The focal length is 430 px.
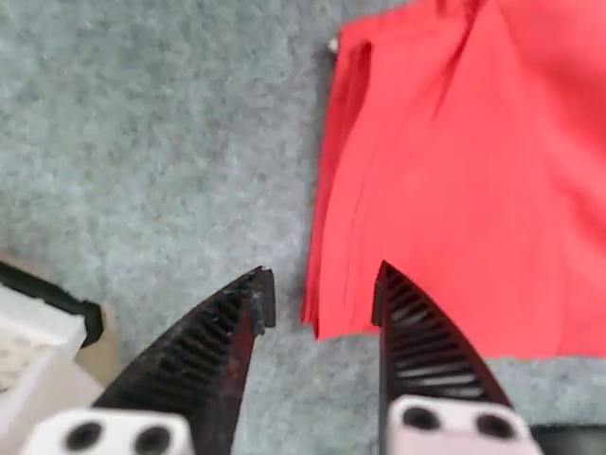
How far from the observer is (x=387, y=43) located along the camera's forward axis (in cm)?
12.9

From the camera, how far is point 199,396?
8.4 centimetres

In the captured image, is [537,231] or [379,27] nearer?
[379,27]

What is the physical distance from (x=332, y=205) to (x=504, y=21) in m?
0.079

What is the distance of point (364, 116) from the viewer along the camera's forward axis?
138 millimetres

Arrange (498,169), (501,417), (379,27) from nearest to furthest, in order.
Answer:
(501,417)
(379,27)
(498,169)

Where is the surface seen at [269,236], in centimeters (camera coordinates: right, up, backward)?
(-1.1, -0.6, -16.3)

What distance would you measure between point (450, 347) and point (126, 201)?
116 mm

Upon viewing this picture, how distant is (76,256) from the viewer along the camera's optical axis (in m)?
0.159

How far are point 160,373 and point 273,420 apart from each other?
126 mm

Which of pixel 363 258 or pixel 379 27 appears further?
pixel 363 258

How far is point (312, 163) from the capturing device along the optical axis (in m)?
0.154

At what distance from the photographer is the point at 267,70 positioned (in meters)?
0.140

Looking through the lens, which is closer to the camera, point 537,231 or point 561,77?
point 561,77

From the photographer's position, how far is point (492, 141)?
15.2cm

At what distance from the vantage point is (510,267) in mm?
171

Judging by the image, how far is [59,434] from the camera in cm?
7.0

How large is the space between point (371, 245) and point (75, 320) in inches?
4.55

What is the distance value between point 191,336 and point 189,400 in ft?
0.065

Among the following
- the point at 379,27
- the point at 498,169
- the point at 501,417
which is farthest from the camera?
the point at 498,169

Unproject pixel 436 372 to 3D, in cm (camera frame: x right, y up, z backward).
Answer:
(2.8, -3.0, -8.6)

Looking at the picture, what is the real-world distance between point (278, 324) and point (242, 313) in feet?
0.226

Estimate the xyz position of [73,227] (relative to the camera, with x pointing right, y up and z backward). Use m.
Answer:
(-0.080, -0.002, -0.154)
